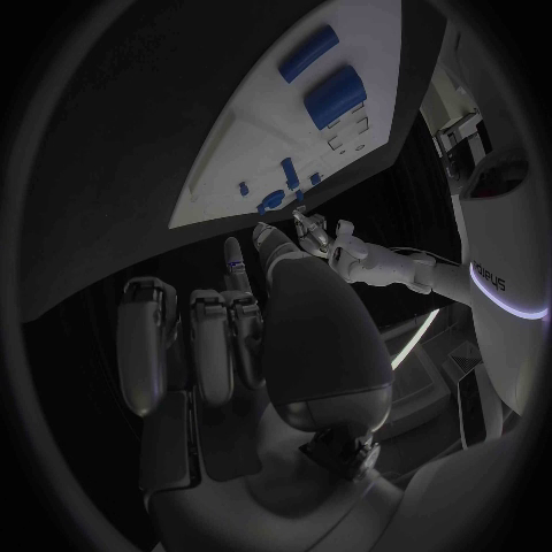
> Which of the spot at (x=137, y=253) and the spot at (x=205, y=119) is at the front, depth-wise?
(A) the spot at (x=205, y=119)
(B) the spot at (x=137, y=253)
(A)
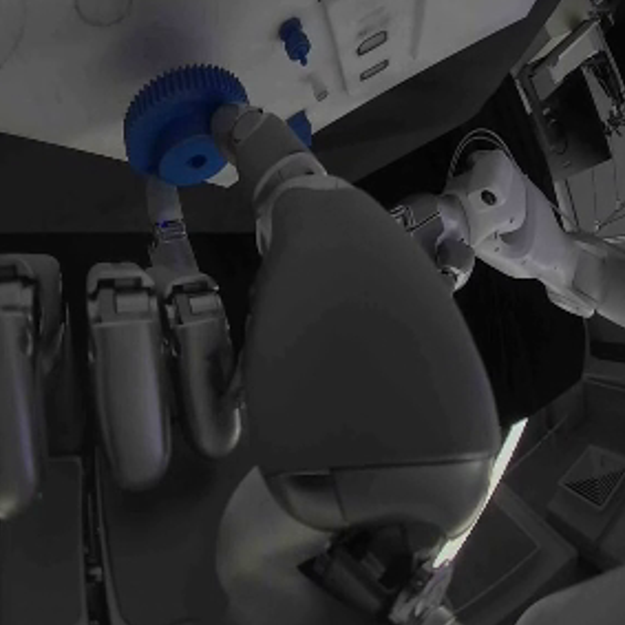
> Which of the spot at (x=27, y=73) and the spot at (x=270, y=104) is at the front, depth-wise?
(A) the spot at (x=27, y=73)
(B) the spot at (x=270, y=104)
(A)
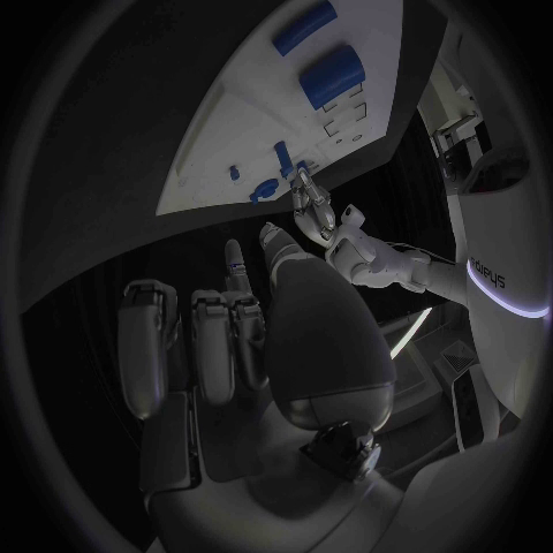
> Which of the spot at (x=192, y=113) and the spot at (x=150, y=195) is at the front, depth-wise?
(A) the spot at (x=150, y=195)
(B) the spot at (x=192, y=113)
(B)
